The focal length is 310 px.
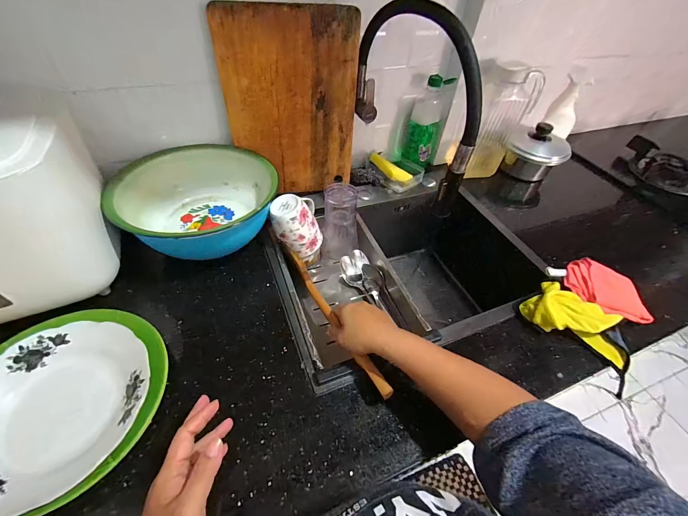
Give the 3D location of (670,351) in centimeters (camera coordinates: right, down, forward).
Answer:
(174.1, 49.9, 165.1)

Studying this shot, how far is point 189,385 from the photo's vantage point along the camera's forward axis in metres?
0.43

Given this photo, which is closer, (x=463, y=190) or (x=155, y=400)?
(x=155, y=400)

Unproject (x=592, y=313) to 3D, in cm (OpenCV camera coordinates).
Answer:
(40.4, 9.1, 50.3)

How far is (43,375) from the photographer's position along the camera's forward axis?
1.311 feet

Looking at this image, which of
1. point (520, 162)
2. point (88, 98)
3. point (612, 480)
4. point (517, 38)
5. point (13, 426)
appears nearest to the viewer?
point (612, 480)

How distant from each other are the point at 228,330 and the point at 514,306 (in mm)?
495

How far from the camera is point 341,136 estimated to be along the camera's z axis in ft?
2.18

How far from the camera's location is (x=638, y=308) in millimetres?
543

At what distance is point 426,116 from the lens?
743 mm

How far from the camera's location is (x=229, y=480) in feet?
1.18

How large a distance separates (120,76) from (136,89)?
27 mm

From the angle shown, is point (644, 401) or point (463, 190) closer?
point (463, 190)

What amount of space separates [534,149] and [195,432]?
0.95 metres

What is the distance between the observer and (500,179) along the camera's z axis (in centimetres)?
84.8

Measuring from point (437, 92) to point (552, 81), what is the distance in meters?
0.36

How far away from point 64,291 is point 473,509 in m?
0.56

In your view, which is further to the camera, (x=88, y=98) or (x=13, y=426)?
(x=88, y=98)

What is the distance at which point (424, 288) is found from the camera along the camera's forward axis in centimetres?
88.1

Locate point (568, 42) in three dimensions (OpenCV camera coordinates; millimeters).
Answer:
(543, -522, 748)

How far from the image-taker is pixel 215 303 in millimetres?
522

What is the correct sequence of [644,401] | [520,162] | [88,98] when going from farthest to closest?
[644,401] > [520,162] > [88,98]

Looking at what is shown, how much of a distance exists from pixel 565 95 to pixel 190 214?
3.321 feet
